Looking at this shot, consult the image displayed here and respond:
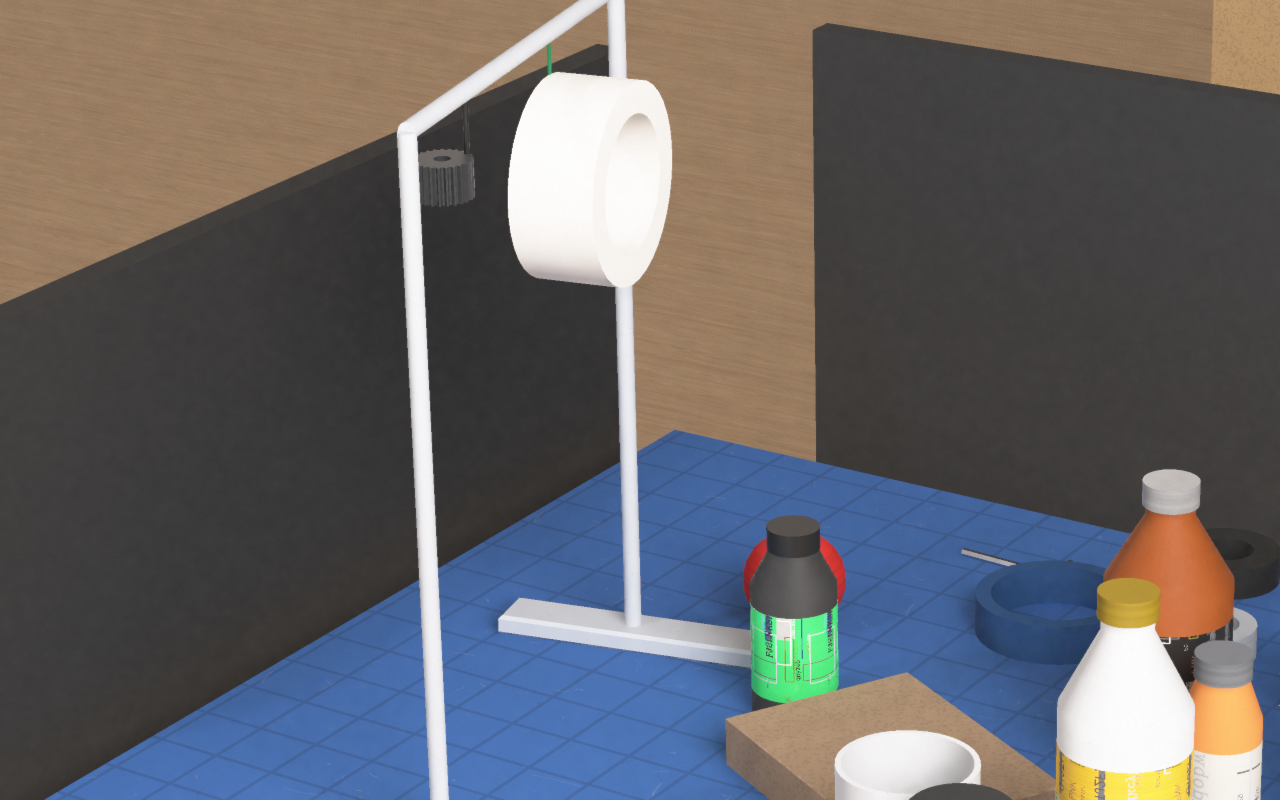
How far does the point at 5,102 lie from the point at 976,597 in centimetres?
452.4

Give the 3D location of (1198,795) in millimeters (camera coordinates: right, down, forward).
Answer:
(286, 203, 1991)

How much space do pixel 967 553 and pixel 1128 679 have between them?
21.16 inches

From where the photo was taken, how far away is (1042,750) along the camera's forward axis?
2.143m

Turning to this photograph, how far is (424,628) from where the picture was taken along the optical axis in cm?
199.6

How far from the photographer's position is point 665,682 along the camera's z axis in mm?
2235

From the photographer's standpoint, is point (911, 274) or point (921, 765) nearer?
point (921, 765)

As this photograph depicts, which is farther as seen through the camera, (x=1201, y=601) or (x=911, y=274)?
(x=911, y=274)

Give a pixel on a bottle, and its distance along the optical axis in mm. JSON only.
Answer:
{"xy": [1226, 723], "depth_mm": 1973}

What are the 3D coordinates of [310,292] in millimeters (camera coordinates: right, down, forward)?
(-195, -64, 2302)

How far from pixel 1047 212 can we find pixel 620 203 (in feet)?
1.898

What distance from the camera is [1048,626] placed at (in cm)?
223.6

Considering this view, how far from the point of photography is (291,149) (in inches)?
247.73

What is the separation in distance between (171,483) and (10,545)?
0.440ft

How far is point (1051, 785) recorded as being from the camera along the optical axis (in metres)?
2.041

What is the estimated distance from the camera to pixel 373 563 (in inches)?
94.79

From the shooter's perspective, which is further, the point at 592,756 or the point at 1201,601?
the point at 592,756

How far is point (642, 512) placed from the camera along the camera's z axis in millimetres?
2466
